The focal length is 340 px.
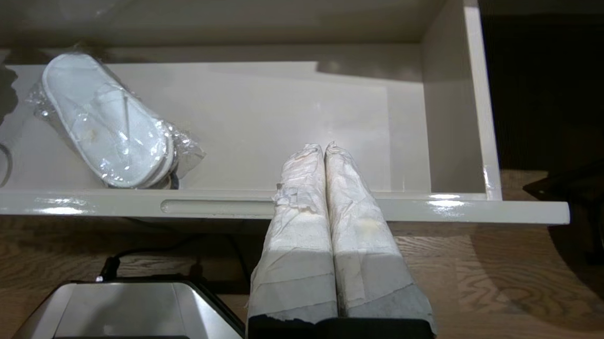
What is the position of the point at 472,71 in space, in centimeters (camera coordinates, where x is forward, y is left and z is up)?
(37.3, -18.6, 10.7)

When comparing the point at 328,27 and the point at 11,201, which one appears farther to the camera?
the point at 328,27

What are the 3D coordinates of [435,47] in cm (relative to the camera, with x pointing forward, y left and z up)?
(47.9, -18.7, 17.1)

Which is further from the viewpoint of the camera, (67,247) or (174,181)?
(67,247)

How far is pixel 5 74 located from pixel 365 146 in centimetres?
60.2

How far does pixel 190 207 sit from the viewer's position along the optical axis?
27.9 centimetres

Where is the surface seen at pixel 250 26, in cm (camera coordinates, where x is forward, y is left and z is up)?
(50.6, 7.5, 21.3)

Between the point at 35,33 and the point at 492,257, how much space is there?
106.4 cm

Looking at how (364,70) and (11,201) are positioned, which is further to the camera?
(364,70)

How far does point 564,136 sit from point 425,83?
694mm

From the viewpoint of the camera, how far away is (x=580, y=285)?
0.856m

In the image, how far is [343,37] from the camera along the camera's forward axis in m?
0.532

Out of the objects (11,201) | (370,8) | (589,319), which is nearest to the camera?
(11,201)

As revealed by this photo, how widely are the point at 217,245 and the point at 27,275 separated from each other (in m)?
0.499

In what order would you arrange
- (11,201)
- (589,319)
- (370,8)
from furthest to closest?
(589,319) → (370,8) → (11,201)

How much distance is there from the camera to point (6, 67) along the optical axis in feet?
1.820

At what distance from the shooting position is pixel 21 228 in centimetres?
88.0

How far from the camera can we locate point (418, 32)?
518 mm

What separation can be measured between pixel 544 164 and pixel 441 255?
389mm

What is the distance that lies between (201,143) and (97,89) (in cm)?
17.0

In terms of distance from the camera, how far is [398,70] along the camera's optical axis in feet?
1.764

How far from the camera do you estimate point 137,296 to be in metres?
0.590

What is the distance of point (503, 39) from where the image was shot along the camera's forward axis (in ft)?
3.393
